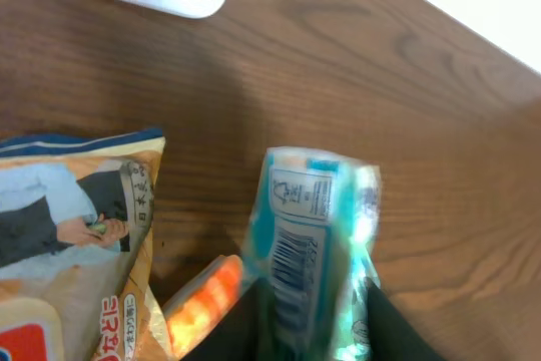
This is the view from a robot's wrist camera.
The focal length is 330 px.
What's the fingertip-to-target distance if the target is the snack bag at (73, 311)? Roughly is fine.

approximately 7 cm

